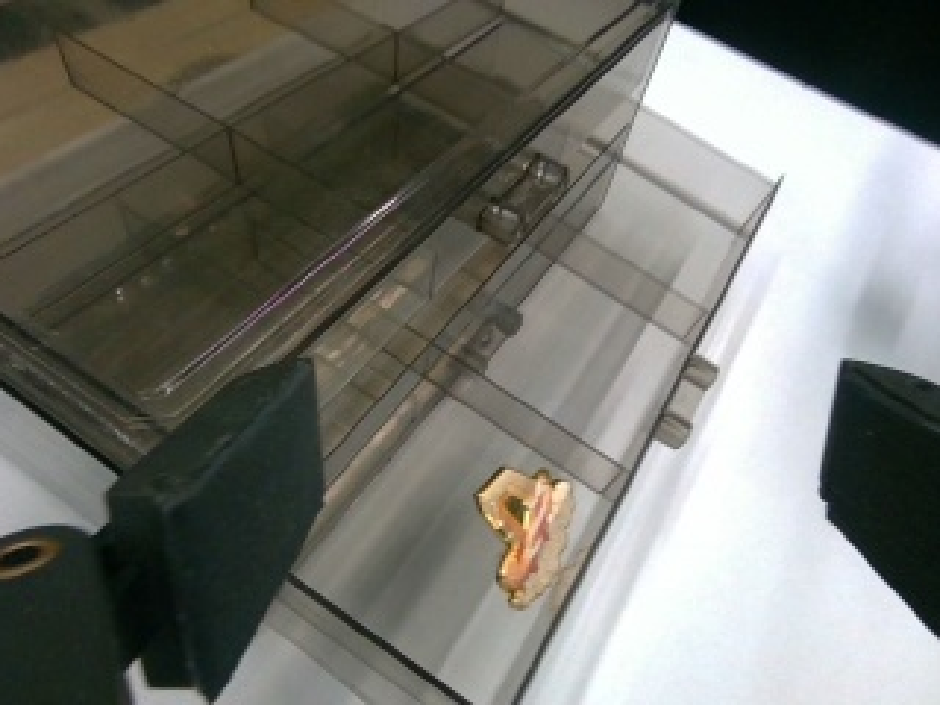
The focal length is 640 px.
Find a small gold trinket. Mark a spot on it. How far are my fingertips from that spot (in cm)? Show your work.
Where the fingertips would meet: at (571, 395), depth ≈ 11.4 cm
Small gold trinket: at (524, 503), depth ≈ 16.8 cm
Forward = object depth − fingertip depth = 16.8 − 11.4 = 5.4 cm
Right of the fingertips ≈ -0.8 cm
Down from the fingertips ≈ 3.2 cm
Distance = √(forward² + right² + down²) = √(5.4² + (-0.8)² + 3.2²) = 6.3 cm
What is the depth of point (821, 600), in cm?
22.0
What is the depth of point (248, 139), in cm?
16.4
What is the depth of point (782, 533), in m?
0.232
